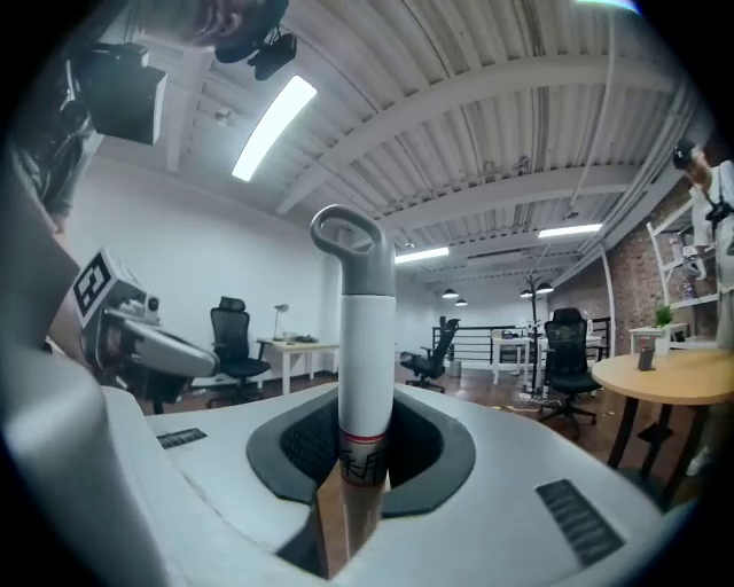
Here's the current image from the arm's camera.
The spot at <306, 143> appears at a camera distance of 2.08 meters.
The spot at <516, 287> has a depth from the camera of 5.37 meters.
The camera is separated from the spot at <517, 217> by 3.16 meters.
